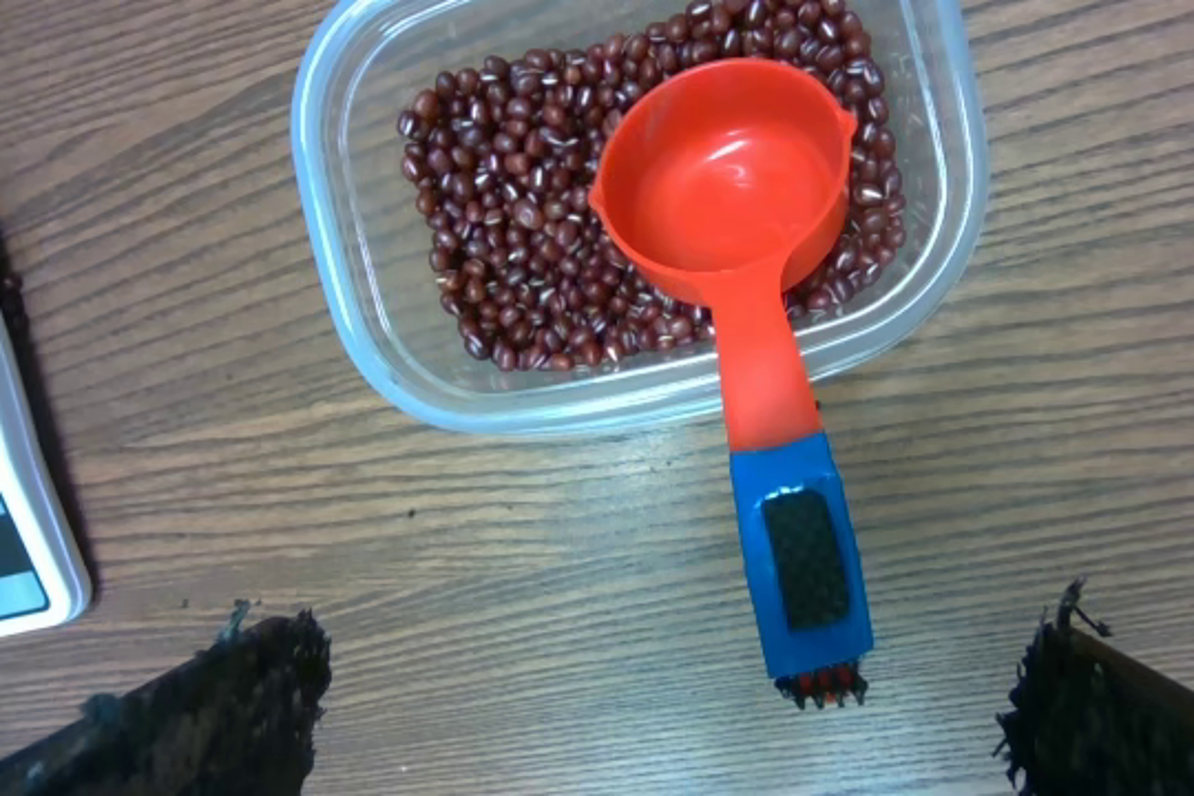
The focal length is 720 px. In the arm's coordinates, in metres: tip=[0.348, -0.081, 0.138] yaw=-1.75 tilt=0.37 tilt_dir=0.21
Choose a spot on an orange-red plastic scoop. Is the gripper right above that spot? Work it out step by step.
Orange-red plastic scoop: pixel (721, 175)
Going straight down, the gripper lands at: (746, 460)
Error right in the picture ≈ -0.005 m
Error up in the picture ≈ 0.086 m
Picture right, in the arm's axes = (cos(yaw), sin(yaw)) = (cos(-1.75), sin(-1.75)) = (-0.178, -0.984)
Picture up, in the arm's axes = (-sin(yaw), cos(yaw)) = (0.984, -0.178)
Move = error right × picture right + error up × picture up = -0.005 × (-0.178, -0.984) + 0.086 × (0.984, -0.178) = (0.086, -0.010) m
Target = tip + move = (0.348, -0.081) + (0.086, -0.010) = (0.434, -0.091) m
Length of the move = √(0.086² + (-0.010)²) = 0.087 m
Lined up (within 0.02 m)? 0.087 ≥ 0.02, so no
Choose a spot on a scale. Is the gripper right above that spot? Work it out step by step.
Scale: pixel (34, 582)
Going straight down, the gripper lands at: (746, 460)
Error right in the picture ≈ -0.271 m
Error up in the picture ≈ -0.053 m
Picture right, in the arm's axes = (cos(yaw), sin(yaw)) = (cos(-1.75), sin(-1.75)) = (-0.178, -0.984)
Picture up, in the arm's axes = (-sin(yaw), cos(yaw)) = (0.984, -0.178)
Move = error right × picture right + error up × picture up = -0.271 × (-0.178, -0.984) + (-0.053) × (0.984, -0.178) = (-0.004, 0.276) m
Target = tip + move = (0.348, -0.081) + (-0.004, 0.276) = (0.344, 0.195) m
Length of the move = √((-0.004)² + 0.276²) = 0.276 m
Lined up (within 0.02 m)? 0.276 ≥ 0.02, so no
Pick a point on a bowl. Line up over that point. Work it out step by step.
Bowl: pixel (388, 43)
Going straight down, the gripper lands at: (746, 460)
Error right in the picture ≈ -0.087 m
Error up in the picture ≈ 0.114 m
Picture right, in the arm's axes = (cos(yaw), sin(yaw)) = (cos(-1.75), sin(-1.75)) = (-0.178, -0.984)
Picture up, in the arm's axes = (-sin(yaw), cos(yaw)) = (0.984, -0.178)
Move = error right × picture right + error up × picture up = -0.087 × (-0.178, -0.984) + 0.114 × (0.984, -0.178) = (0.128, 0.065) m
Target = tip + move = (0.348, -0.081) + (0.128, 0.065) = (0.476, -0.016) m
Length of the move = √(0.128² + 0.065²) = 0.144 m
Lined up before moving (within 0.02 m)? 0.144 ≥ 0.02, so no
